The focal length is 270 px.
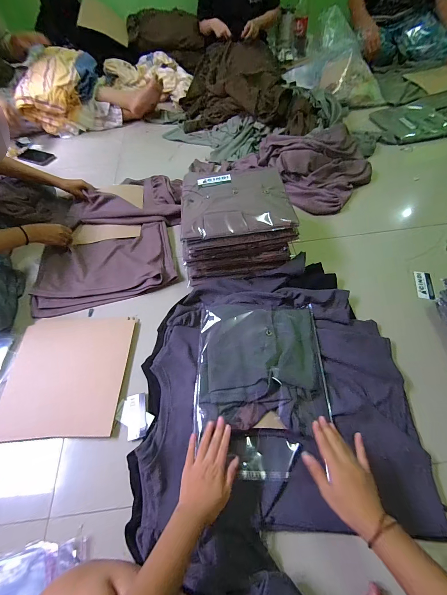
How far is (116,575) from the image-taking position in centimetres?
36.1

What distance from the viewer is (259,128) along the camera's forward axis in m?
1.144

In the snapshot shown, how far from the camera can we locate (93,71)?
4.085ft

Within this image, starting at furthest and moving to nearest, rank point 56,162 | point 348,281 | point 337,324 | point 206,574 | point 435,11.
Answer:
1. point 435,11
2. point 56,162
3. point 348,281
4. point 337,324
5. point 206,574

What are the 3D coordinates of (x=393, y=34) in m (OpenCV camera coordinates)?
(1.006, -1.560, 1.587)

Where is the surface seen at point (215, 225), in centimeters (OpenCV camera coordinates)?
(-1.9, -17.0, 63.4)

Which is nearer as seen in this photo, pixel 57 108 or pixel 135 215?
pixel 135 215

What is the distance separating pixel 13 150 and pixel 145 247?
97.9cm

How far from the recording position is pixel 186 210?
674 millimetres

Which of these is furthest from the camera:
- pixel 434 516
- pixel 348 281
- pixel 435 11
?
pixel 435 11

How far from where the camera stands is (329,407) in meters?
0.528

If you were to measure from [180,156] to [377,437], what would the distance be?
3.869ft

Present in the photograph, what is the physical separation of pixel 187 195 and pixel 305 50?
1.805 metres

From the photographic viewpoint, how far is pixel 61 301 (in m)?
0.732

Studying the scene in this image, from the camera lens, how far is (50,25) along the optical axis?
58.83 inches

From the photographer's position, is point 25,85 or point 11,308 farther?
point 25,85

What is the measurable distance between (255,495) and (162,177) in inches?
37.29

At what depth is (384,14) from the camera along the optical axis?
5.143 ft

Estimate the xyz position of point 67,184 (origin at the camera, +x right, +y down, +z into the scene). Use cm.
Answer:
(-53.9, -39.2, 92.8)

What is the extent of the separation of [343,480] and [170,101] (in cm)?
171.2

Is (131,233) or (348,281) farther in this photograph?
(131,233)

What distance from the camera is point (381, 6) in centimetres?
155.1

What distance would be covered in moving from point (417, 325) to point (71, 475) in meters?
0.831
